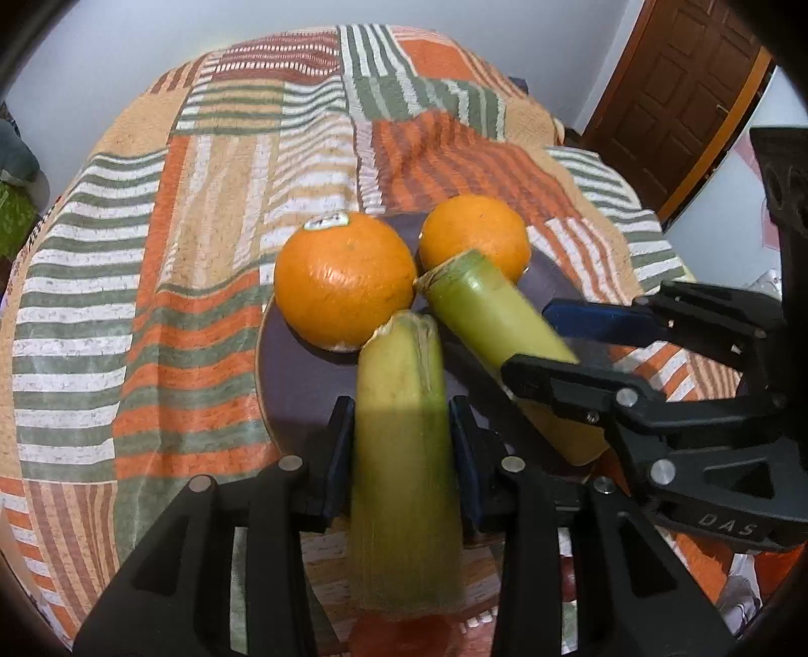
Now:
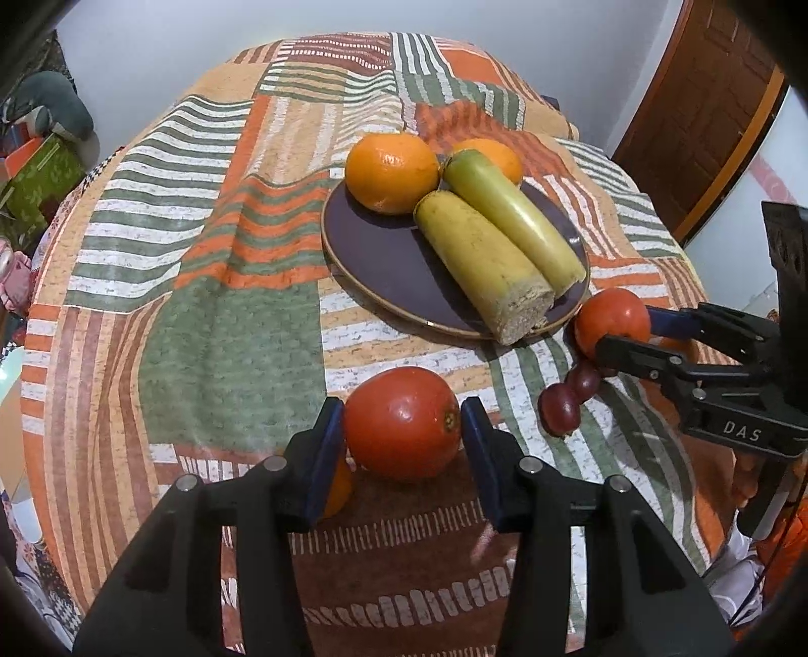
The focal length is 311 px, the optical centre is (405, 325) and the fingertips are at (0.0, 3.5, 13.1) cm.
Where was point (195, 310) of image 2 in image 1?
[146, 514]
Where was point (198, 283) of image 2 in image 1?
[139, 488]
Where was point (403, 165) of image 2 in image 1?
[354, 283]
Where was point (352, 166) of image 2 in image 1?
[284, 284]
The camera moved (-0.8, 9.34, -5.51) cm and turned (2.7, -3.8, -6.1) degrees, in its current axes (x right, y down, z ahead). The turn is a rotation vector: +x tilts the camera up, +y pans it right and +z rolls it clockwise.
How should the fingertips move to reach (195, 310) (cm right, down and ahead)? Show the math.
Match in image 1: (146, 514)
Lens distortion: too large to triangulate
Estimated depth ≈ 14.6 cm
Right of the camera ≈ -11.8 cm
Down from the camera ≈ -0.9 cm
From the fingertips = (right, down, depth) - fingertips = (-11.8, -0.9, 14.6) - (0.0, 3.5, 13.1) = (-11.8, -4.4, 1.5) cm
If I closed now, would that point be between the fingertips? no
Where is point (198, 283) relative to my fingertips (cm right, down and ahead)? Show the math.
Match in image 1: (139, 488)
Lens distortion: too large to triangulate
Estimated depth ≈ 15.5 cm
Right of the camera ≈ -12.4 cm
Down from the camera ≈ -2.5 cm
From the fingertips = (right, down, depth) - fingertips = (-12.4, -2.5, 15.5) - (0.0, 3.5, 13.1) = (-12.4, -6.0, 2.4) cm
If I closed now, would that point be between the fingertips? no
